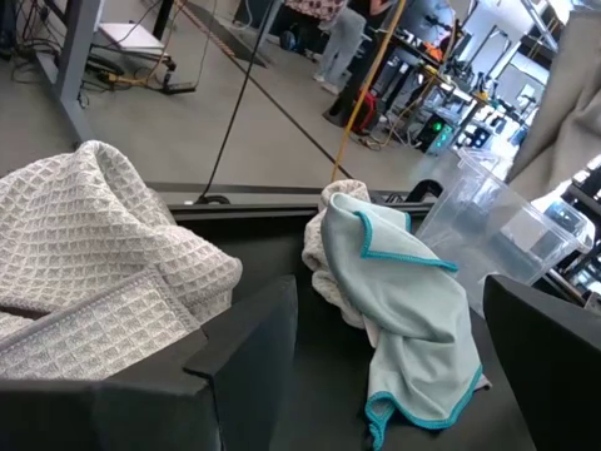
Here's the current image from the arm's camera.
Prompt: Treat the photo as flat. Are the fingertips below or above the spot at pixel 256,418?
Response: In the photo, the fingertips are above the spot at pixel 256,418.

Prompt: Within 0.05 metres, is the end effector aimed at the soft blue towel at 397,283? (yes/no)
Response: No

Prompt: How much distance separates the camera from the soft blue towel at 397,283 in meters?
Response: Along the camera's viewing axis, the soft blue towel at 397,283 is 0.343 metres out.

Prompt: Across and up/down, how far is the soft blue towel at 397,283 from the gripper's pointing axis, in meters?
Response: The sideways and vertical offset from the gripper's axis to the soft blue towel at 397,283 is 0.027 metres right and 0.104 metres down.

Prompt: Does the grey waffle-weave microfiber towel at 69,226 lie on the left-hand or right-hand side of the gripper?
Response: Aligning the TCP with the grey waffle-weave microfiber towel at 69,226 requires a shift to the left.

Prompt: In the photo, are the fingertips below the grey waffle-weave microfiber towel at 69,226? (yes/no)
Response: Yes.

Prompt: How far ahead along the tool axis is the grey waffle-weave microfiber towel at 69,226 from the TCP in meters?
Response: The gripper's remaining advance to be level with the grey waffle-weave microfiber towel at 69,226 is 0.111 metres.

